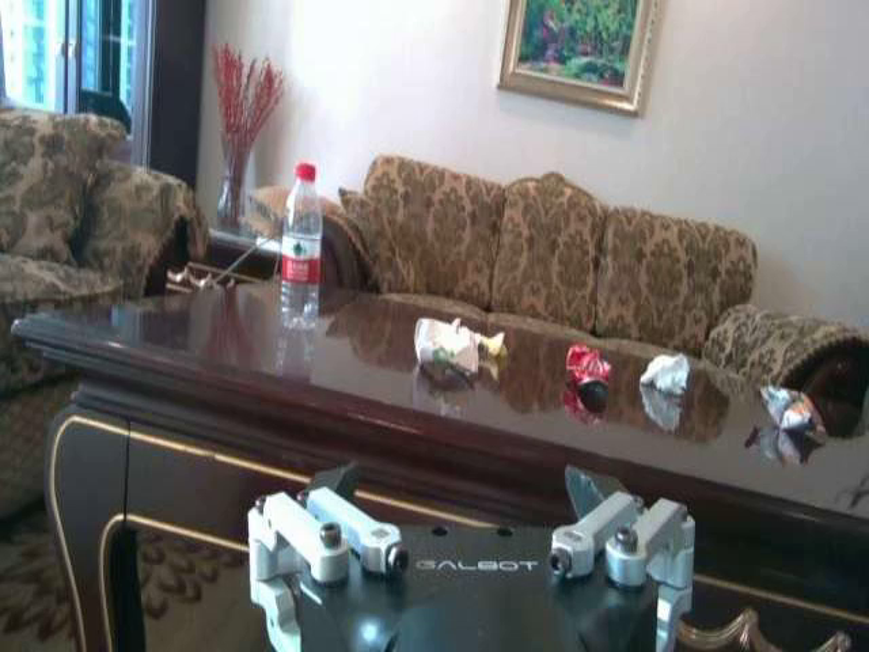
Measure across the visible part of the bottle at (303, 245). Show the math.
Physical span ≈ 6.0 cm
Endpoints: (283, 245), (319, 246)
Span in pixels = √((319 − 283)² + (246 − 245)²) = 36 px
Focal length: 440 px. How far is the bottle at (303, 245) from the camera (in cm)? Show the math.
Depth = focal length × physical span ÷ span in pixels = 440 × 6.0 ÷ 36 = 73.3 cm
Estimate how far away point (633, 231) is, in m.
2.231
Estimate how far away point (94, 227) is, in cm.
124.5
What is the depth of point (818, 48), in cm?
234.0
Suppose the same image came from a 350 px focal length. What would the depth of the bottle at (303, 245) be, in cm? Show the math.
Depth = focal length × physical span ÷ span in pixels = 350 × 6.0 ÷ 36 = 58.3 cm
